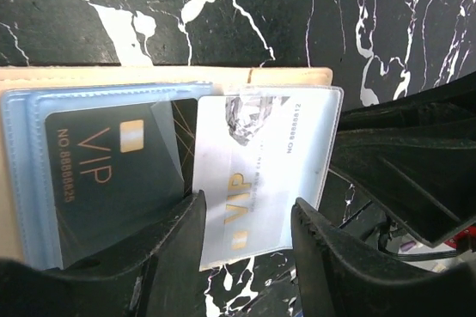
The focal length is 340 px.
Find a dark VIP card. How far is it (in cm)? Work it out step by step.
Pixel: (122, 159)
Endpoints: (53, 190), (191, 174)
Apparent span = √((191 − 53)² + (190 − 174)²) = 139 px
True span ≈ 5.2 cm
Distance from the camera = focal length × true span ÷ apparent span = 340 × 5.2 ÷ 139 = 12.7 cm
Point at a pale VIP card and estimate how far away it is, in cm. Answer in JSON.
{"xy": [259, 159], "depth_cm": 15.9}
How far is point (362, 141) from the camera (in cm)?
16.4
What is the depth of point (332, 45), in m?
0.181
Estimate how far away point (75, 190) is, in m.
0.110
